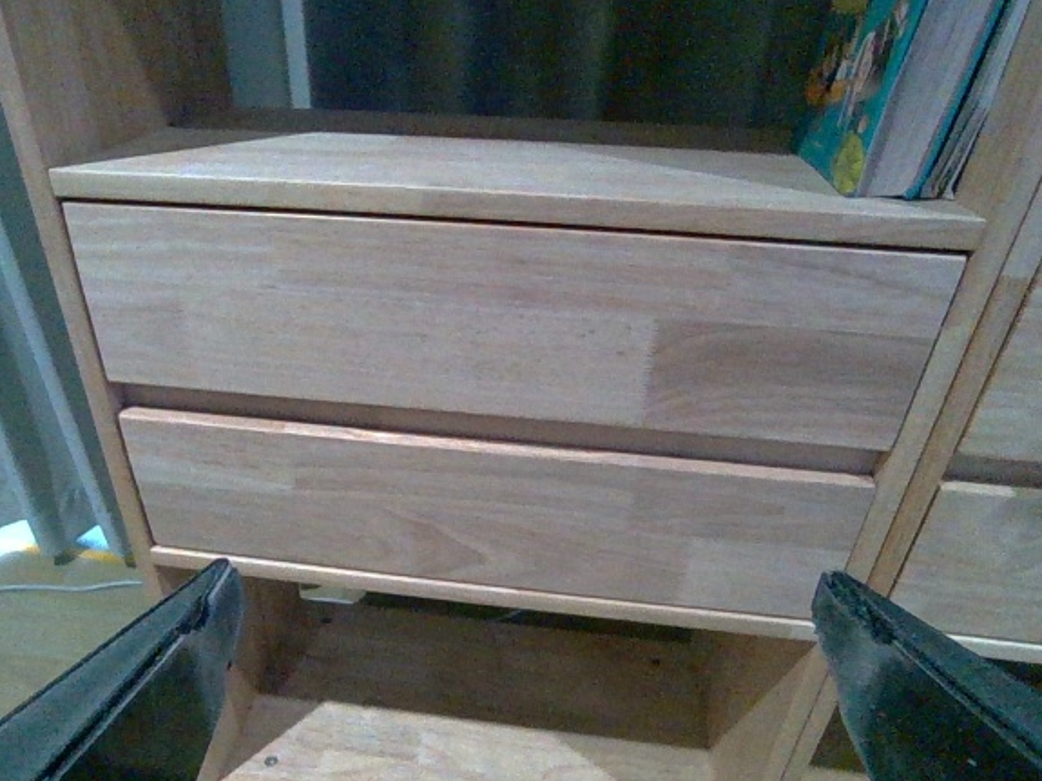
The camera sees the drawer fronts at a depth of 45.5 cm.
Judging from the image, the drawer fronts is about 53.7 cm long.
